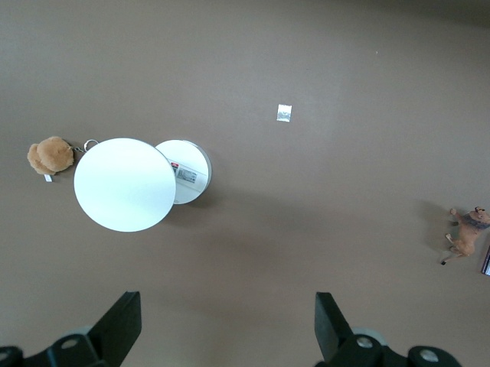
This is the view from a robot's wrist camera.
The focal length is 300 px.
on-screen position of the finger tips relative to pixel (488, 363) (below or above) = above
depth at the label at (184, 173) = 54.4 cm
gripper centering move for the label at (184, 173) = left 10.6 cm / up 5.2 cm
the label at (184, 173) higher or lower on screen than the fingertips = higher
